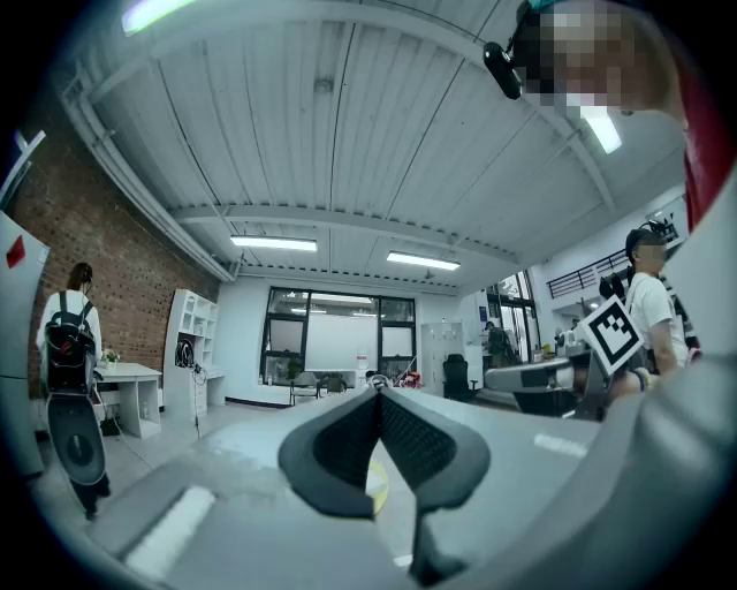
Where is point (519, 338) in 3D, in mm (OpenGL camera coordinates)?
(4929, -1324, -4684)

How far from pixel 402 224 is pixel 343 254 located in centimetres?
121.8

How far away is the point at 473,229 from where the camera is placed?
6.983 ft

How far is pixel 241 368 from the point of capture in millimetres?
2796

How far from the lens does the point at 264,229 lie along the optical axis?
7.303 feet

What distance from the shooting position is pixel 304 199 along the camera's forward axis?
70.27 inches

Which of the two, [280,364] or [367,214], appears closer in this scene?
[367,214]

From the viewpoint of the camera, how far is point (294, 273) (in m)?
3.486

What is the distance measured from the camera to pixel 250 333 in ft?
9.990

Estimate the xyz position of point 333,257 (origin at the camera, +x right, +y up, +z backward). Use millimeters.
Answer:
(-689, 742, -3072)

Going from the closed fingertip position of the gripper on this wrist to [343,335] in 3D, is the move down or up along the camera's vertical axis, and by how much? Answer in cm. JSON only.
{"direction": "down", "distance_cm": 76.2}

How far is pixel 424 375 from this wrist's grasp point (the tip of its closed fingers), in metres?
3.889

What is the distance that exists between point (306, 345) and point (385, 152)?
3.490m

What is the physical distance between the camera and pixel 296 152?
1.226 metres

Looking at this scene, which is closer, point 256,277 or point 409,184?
point 409,184

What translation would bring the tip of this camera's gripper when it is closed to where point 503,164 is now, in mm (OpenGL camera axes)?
(1249, 1331, -1058)

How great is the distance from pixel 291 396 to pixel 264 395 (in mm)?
584

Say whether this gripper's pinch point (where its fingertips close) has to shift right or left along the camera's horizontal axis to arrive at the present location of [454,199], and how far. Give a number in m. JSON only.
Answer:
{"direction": "right", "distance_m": 0.931}

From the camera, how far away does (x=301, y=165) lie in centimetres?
136.0

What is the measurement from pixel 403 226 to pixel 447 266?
3.048ft

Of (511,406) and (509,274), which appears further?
(509,274)

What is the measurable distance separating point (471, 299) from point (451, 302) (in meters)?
0.676

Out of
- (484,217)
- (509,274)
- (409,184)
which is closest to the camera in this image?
(409,184)

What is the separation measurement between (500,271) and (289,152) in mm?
3808

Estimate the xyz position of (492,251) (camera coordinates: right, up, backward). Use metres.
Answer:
(1.954, 0.755, -2.441)

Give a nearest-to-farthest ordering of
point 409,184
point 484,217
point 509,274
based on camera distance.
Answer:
1. point 409,184
2. point 484,217
3. point 509,274

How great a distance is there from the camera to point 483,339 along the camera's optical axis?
3.971 meters
